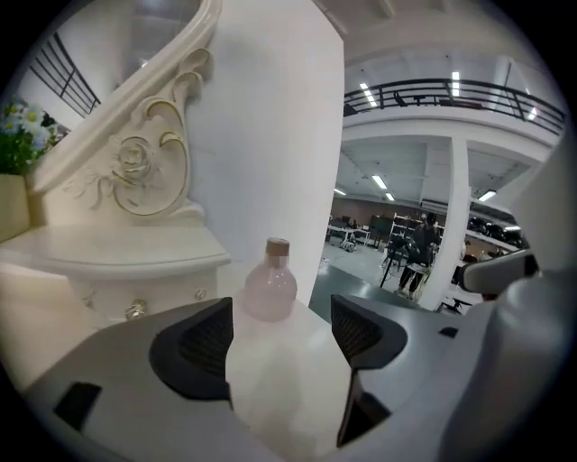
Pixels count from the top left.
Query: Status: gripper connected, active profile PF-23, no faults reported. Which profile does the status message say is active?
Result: The active profile is PF-23.
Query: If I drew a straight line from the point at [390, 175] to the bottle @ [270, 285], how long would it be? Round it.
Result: roughly 177 inches
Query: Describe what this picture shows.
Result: A gripper reaches towards a small pinkish bottle with a brown top on a white dresser with carved trim, with a large open workspace in the background.
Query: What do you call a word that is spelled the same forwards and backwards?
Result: A word spelled the same forwards and backwards is called a palindrome.
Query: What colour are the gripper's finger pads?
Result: The gripper's finger pads are black.
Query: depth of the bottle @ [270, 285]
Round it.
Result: roughly 6 inches
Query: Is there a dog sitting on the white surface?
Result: No, there isn't.
